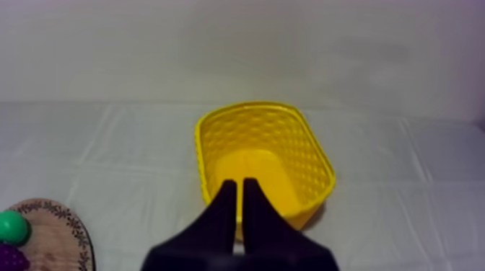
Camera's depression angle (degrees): 46°
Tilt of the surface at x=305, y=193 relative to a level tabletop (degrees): 72°
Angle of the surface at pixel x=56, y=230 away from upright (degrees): 80°
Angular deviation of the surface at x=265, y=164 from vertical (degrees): 87°
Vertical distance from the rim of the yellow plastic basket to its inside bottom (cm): 10.2 cm
